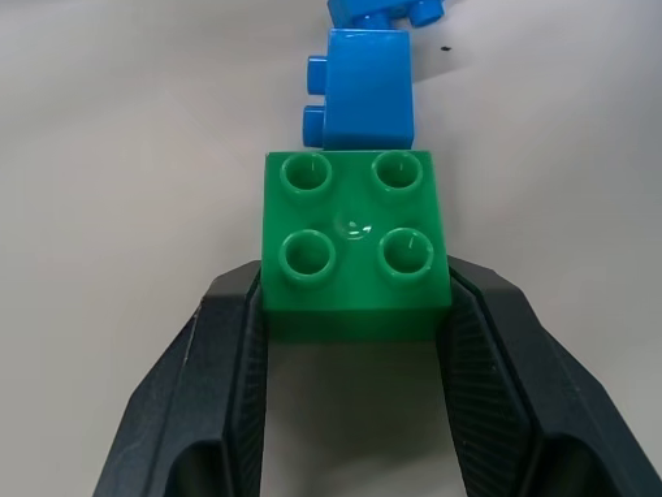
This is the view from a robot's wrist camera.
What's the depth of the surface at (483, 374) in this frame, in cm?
~6.9 cm
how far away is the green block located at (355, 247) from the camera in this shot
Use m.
~0.084 m
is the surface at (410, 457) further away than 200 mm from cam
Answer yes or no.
No
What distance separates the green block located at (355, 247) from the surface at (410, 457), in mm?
~37 mm
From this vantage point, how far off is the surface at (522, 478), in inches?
~2.4 in
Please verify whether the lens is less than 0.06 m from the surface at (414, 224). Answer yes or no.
No
